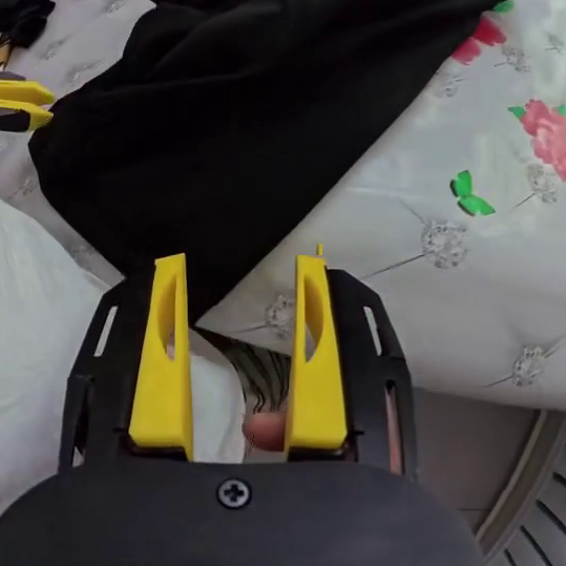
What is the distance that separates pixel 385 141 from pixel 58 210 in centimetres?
29.4

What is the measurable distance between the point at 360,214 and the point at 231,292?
107 millimetres

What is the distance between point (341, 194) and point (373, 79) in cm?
10.7

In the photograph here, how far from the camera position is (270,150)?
0.20 meters

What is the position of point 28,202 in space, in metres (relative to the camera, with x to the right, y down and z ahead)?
(-0.264, -0.084, 0.225)

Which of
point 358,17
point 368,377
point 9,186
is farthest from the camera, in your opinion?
point 9,186

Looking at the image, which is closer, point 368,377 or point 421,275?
point 368,377

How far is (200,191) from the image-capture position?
0.21 metres

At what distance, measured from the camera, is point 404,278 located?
193 millimetres

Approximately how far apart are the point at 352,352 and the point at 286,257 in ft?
0.43

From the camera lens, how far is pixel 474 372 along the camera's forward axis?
0.621 ft

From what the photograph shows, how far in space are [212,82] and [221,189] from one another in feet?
0.28

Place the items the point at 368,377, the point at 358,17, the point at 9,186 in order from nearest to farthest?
the point at 368,377 < the point at 358,17 < the point at 9,186

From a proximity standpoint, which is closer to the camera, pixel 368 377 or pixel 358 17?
pixel 368 377

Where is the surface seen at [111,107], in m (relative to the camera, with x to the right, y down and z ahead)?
(-0.131, -0.142, 0.182)

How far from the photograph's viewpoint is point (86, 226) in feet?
0.71

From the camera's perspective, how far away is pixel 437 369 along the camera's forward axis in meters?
0.19

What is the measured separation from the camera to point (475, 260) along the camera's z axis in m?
0.19

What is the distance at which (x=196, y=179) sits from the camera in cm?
20.7

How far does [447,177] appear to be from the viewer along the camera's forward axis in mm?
199

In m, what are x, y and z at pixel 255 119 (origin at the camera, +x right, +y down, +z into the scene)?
(-0.017, -0.124, 0.203)

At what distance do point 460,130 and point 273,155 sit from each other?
0.16m

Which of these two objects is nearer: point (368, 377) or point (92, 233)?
point (368, 377)
